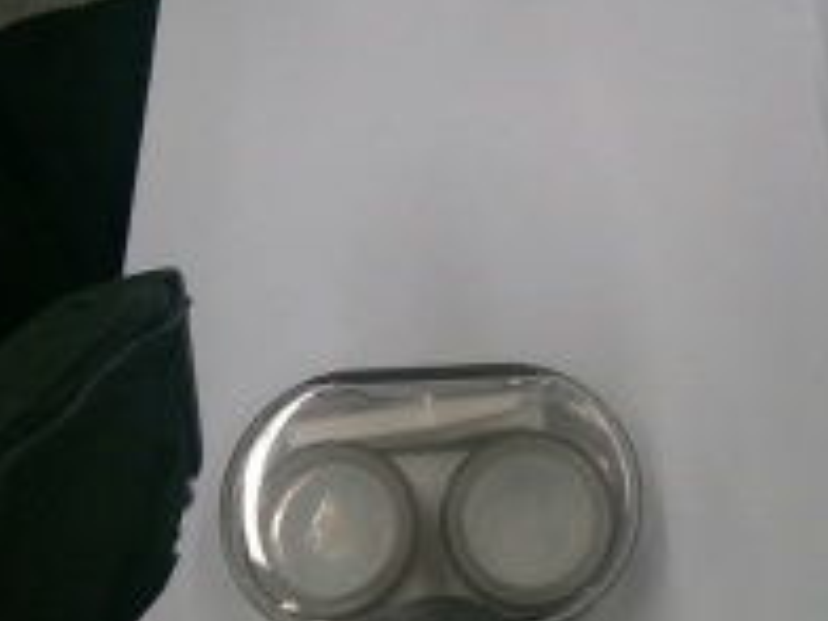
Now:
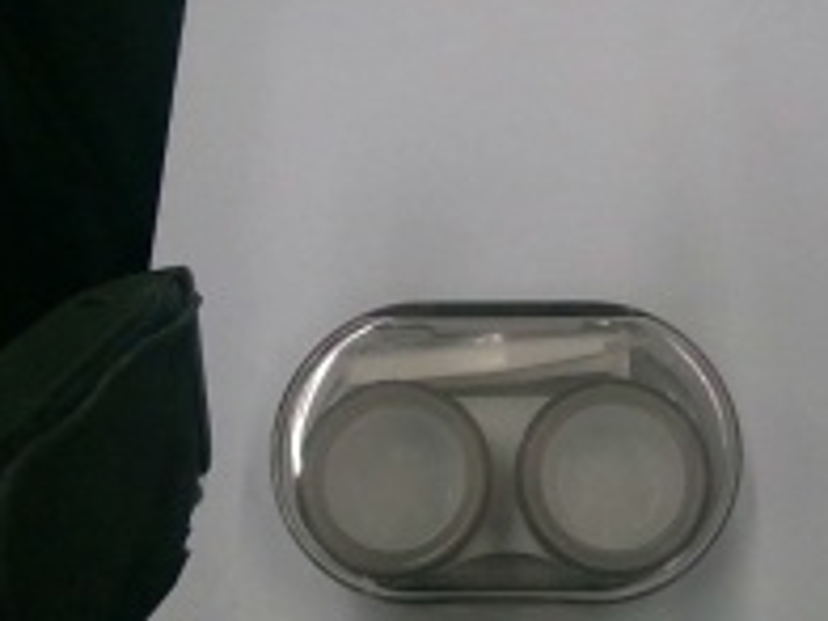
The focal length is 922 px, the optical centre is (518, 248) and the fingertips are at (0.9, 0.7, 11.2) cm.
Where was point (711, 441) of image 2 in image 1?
[615, 484]
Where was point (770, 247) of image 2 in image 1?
[673, 309]
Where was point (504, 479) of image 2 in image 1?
[431, 527]
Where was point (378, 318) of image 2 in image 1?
[317, 386]
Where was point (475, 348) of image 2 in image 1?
[404, 409]
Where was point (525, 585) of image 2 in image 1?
out of view
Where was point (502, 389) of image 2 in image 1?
[428, 445]
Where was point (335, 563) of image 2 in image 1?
[280, 611]
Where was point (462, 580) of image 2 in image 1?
[394, 620]
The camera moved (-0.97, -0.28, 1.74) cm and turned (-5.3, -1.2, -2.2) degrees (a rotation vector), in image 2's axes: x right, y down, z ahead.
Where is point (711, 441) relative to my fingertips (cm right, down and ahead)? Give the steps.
In image 1: (615, 484)
Lens distortion: small
Without the rotation = (615, 484) rotated by (5.3, 1.2, 2.2) degrees = (625, 399)
Shift in x = 625 - 711 = -86 px
Pixels from centre = 625 - 518 = 107 px
Depth = (focal length * move right - pixels from centre * move ahead) / shift = (922 * (-0.97) - 107 * 1.74) / (-86) = (-894.34 - 186.18) / (-86) = -1080.52 / (-86) = 12.6 cm
Right of the camera = (x - centre x) * depth / focal length = (711 - 518) * 12.6 / 922 = 2.6 cm
Down from the camera = (y - centre y) * depth / focal length = (441 - 248) * 12.6 / 922 = 2.6 cm
From the fingertips = (right, down, depth) - fingertips = (2.6, 2.6, 12.6) - (0.9, 0.7, 11.2) = (1.7, 1.9, 1.4) cm
Is that point where the fingertips would close? no
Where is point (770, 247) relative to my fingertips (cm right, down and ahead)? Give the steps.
In image 1: (673, 309)
Lens distortion: small
Without the rotation = (673, 309) rotated by (5.3, 1.2, 2.2) degrees = (692, 230)
Shift in x = 692 - 770 = -78 px
Pixels from centre = 692 - 518 = 174 px
Depth = (focal length * move right - pixels from centre * move ahead) / shift = (922 * (-0.97) - 174 * 1.74) / (-78) = (-894.34 - 302.76) / (-78) = -1197.1 / (-78) = 15.3 cm
Right of the camera = (x - centre x) * depth / focal length = (770 - 518) * 15.3 / 922 = 4.2 cm
Down from the camera = (y - centre y) * depth / focal length = (247 - 248) * 15.3 / 922 = 0.0 cm
From the fingertips = (right, down, depth) - fingertips = (4.2, 0.0, 15.3) - (0.9, 0.7, 11.2) = (3.3, -0.7, 4.1) cm
Is that point where the fingertips would close? no
